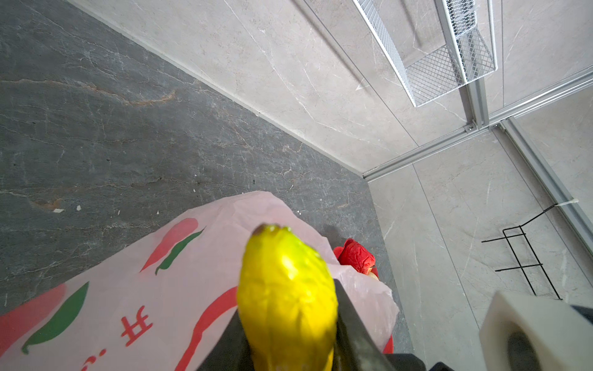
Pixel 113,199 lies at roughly 24.3 cm from the camera.
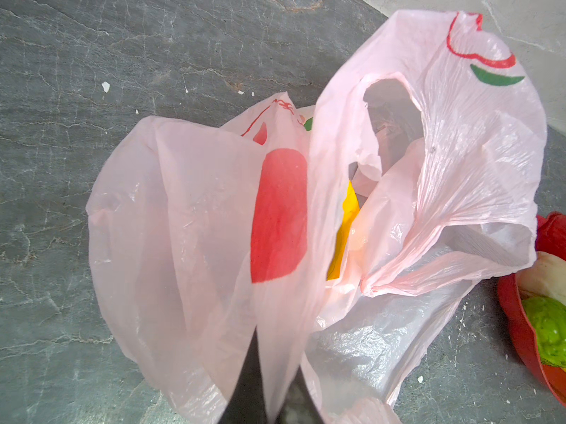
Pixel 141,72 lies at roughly 22.4 cm from the camera.
